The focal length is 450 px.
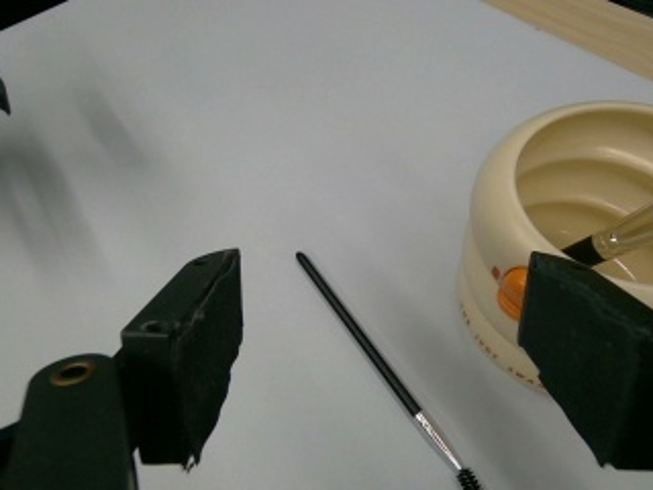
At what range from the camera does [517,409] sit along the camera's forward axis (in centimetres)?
20.6

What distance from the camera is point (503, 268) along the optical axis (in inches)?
6.05

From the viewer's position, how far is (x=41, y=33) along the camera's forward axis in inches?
18.72

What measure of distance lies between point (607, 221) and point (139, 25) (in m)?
0.455

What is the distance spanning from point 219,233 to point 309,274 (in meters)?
0.072

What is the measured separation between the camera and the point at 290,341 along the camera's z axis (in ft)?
0.802

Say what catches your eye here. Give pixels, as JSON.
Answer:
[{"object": "cream cup", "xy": [611, 215]}]

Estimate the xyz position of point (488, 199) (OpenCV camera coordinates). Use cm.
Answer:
(6.0, -1.7, 16.1)

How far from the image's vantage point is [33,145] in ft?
1.238

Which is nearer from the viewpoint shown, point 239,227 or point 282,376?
point 282,376

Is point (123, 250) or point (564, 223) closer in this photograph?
point (564, 223)

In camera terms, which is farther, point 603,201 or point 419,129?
point 419,129

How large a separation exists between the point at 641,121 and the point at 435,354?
0.449 ft

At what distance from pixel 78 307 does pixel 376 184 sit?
8.07 inches

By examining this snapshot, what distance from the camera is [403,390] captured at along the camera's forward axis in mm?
218

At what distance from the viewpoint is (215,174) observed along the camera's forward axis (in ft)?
1.057

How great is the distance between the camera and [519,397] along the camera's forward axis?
0.685ft

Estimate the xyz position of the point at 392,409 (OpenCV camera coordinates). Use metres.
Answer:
(0.033, 0.080, 0.216)
